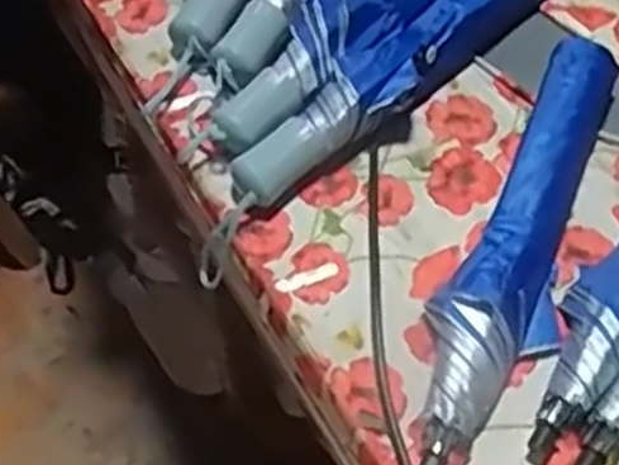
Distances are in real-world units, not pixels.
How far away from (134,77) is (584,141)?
331mm

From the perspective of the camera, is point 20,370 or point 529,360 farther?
point 20,370

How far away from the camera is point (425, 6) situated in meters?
0.71

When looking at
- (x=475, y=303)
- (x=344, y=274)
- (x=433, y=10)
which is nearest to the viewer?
(x=475, y=303)

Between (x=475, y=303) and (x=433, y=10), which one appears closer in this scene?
(x=475, y=303)

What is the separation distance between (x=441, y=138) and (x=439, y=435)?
0.23m

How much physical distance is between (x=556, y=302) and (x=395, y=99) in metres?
0.17

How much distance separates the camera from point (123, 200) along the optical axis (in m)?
1.43

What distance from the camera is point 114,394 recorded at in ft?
4.41

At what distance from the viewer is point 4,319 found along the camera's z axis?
142.0cm

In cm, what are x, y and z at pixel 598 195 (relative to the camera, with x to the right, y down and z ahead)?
(20.1, -2.5, 65.2)

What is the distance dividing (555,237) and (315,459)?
0.75 metres

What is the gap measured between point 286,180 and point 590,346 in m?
0.22

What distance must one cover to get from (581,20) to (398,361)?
33.0 centimetres

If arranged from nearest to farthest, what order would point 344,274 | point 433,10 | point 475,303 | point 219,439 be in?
point 475,303 → point 344,274 → point 433,10 → point 219,439

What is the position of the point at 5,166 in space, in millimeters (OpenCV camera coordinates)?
(-479, -105, 1516)

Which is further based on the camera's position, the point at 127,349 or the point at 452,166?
the point at 127,349

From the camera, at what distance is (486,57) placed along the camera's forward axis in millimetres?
714

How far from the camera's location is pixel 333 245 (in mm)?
631

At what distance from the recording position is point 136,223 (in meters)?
1.37

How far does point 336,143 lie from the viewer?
646 millimetres

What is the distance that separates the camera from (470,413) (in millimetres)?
552

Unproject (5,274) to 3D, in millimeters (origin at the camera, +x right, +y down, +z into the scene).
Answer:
(-452, 61, 1441)
